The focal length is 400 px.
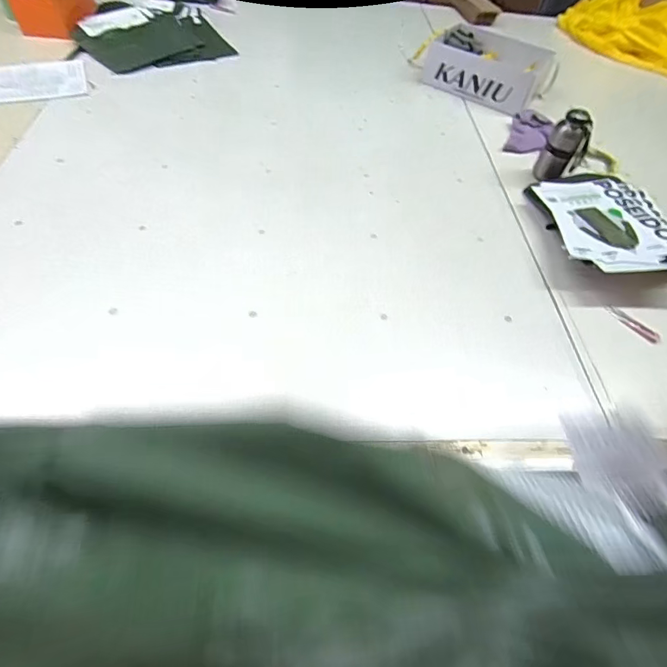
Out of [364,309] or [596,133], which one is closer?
[364,309]

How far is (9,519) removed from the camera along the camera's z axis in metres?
0.143

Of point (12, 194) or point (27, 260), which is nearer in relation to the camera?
point (27, 260)

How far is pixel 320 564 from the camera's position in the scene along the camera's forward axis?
0.401 ft

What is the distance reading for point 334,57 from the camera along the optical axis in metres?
1.421

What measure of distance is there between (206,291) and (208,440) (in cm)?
63.5

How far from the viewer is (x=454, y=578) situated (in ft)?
0.399

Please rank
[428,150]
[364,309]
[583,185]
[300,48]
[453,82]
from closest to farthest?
[364,309] → [583,185] → [428,150] → [453,82] → [300,48]

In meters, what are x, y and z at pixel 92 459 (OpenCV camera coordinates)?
(-0.093, 0.048, 0.154)

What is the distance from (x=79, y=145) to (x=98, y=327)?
1.869ft

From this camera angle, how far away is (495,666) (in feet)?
0.352

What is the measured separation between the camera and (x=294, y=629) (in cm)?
10.8

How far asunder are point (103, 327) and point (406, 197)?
70.2 centimetres

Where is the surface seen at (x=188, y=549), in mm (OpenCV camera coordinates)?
(-48, 72, 133)

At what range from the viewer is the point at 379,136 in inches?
43.86

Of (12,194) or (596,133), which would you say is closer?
(12,194)

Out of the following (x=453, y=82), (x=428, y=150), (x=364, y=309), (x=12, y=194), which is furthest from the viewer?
(x=453, y=82)

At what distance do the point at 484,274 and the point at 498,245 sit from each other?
101 mm

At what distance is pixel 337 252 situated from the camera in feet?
2.755

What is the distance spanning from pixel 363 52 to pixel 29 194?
121.9 cm

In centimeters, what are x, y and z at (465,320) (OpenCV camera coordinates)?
(25.4, -2.6, 76.9)

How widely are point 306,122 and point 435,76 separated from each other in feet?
1.593

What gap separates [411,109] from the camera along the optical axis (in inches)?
47.81
